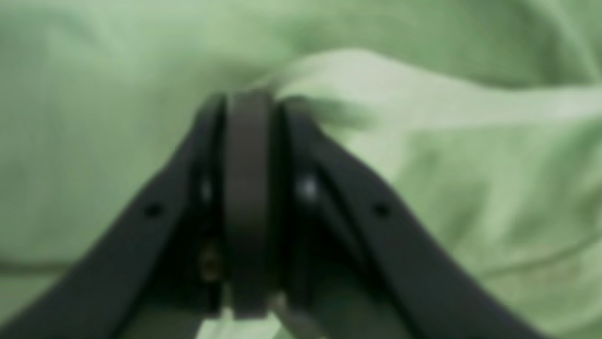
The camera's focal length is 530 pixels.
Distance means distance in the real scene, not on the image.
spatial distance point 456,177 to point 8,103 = 0.19 metres
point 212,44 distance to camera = 0.22 metres
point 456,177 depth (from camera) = 0.18 metres
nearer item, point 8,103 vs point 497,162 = point 497,162
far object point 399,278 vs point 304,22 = point 304,22
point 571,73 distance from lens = 0.20 metres
